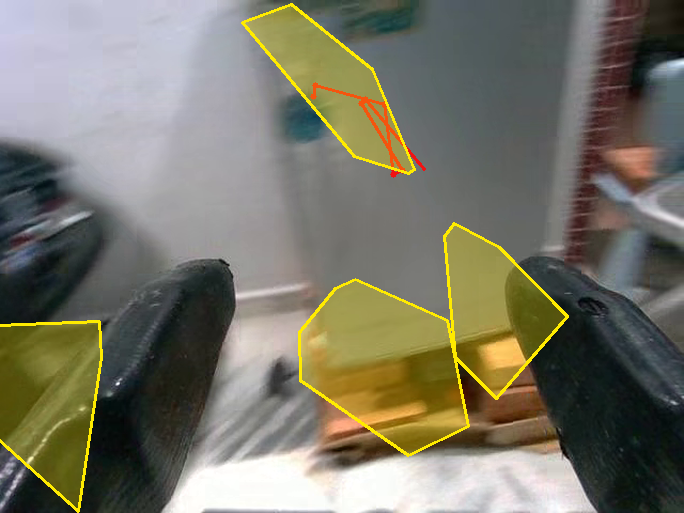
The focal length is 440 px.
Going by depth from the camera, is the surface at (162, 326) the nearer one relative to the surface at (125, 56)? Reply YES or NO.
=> YES.
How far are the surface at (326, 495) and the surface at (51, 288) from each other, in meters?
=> About 0.673 m.
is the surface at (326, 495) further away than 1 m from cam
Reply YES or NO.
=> NO.
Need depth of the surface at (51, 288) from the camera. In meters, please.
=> About 0.834 m.
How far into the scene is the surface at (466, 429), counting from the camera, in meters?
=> About 0.875 m.
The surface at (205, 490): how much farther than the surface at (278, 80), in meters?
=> About 0.329 m.
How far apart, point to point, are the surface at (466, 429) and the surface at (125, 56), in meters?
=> About 1.047 m.
